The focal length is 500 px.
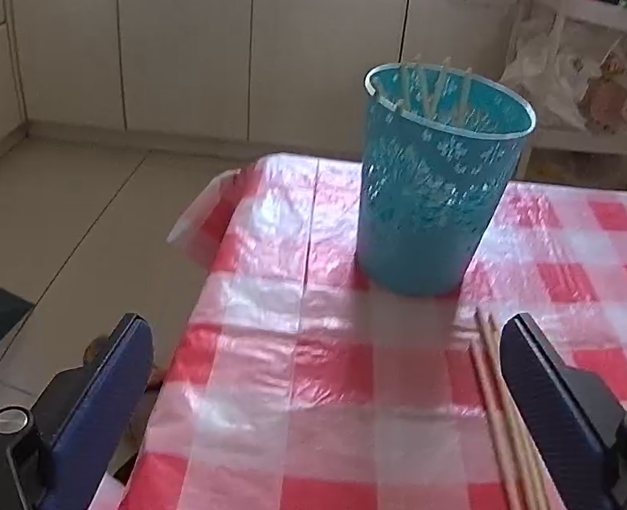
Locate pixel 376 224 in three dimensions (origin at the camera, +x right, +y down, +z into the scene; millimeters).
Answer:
(49, -23, 386)

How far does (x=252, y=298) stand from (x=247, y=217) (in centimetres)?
10.8

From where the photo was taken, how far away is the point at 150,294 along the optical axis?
97.4 cm

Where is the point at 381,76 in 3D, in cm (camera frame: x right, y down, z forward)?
(5.5, -14.3, 37.6)

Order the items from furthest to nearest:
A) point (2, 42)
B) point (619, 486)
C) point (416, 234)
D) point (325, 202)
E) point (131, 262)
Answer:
1. point (2, 42)
2. point (131, 262)
3. point (325, 202)
4. point (416, 234)
5. point (619, 486)

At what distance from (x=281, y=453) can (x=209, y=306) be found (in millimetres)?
137

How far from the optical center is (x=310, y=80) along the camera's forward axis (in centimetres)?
119.3

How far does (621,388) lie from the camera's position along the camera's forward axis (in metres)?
0.33

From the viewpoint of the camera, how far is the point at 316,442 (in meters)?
0.30

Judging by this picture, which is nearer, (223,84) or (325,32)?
(325,32)

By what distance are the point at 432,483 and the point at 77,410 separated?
0.25m

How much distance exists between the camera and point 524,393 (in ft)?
0.33

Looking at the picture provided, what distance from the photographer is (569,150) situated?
3.078ft

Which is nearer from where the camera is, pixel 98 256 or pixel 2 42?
pixel 98 256

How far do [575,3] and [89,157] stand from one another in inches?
51.73

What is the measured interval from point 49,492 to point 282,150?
1.31 m

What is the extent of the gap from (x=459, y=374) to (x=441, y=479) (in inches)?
3.54

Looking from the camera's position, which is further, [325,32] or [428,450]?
[325,32]

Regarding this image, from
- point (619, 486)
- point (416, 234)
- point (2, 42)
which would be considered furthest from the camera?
point (2, 42)

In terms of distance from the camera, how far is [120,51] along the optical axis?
118.6 cm

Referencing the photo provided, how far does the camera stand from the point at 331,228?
47.1 cm

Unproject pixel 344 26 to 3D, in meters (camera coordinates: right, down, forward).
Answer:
(0.073, -0.542, 1.092)

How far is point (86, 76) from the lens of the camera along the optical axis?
124.1 cm
